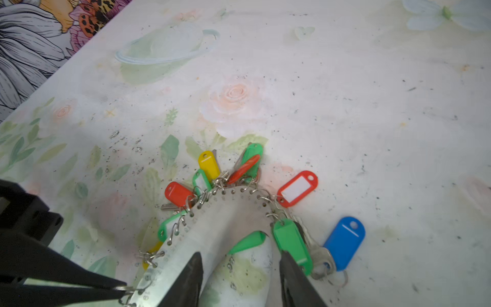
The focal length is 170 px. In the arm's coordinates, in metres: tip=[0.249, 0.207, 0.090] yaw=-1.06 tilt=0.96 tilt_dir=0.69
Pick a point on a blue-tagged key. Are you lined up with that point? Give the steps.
Blue-tagged key: pixel (345, 239)
Spot straight below the gripper: (260, 258)
Offset right in the image ~ 0.077 m
Offset up in the image ~ 0.013 m
Image right, in the arm's axes = (cos(yaw), sin(yaw)) = (cos(-1.06), sin(-1.06)) = (0.489, -0.872)
Image up, in the arm's axes = (-sin(yaw), cos(yaw)) = (0.872, 0.489)
Move = offset right * image right + offset up * image up = 0.077 * (0.489, -0.872) + 0.013 * (0.872, 0.489) = (0.049, -0.061) m
New position = tip + move = (0.249, 0.207) + (0.049, -0.061) = (0.298, 0.146) m
Distance to move = sqrt(0.049**2 + (-0.061)**2) = 0.078 m
Lined up (within 0.02 m)? 0.078 >= 0.02, so no
